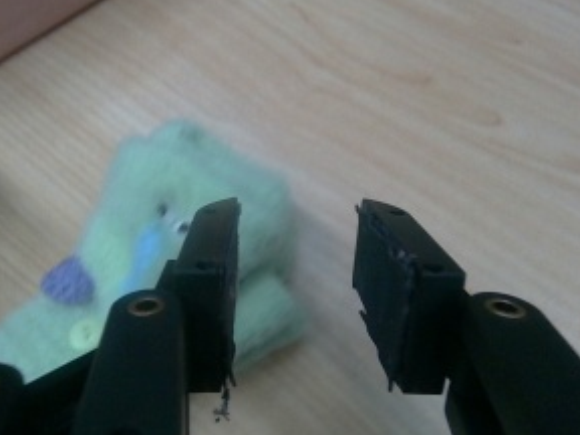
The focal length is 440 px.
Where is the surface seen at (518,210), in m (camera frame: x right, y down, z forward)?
(0.105, -0.003, 0.211)

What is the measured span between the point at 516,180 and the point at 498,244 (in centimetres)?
3.9

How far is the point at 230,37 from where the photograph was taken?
0.253 metres

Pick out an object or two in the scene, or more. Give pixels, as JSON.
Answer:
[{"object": "green gloves", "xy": [162, 268]}]

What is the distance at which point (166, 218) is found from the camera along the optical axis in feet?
0.485

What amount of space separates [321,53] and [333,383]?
0.177m

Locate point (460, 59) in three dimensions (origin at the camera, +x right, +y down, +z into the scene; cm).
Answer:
(9.6, -9.0, 25.6)

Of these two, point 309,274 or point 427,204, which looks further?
point 427,204

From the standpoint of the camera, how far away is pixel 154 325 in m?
0.064

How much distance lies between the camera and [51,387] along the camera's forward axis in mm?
60

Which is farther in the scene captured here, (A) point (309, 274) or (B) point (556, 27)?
(B) point (556, 27)

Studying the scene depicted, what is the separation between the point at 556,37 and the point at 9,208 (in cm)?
31.5

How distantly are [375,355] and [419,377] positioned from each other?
99 mm

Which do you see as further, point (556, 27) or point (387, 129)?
point (556, 27)

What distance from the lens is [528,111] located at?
0.790 ft

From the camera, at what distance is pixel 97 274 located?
0.147m

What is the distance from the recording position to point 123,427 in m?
0.047

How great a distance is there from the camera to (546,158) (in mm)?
227
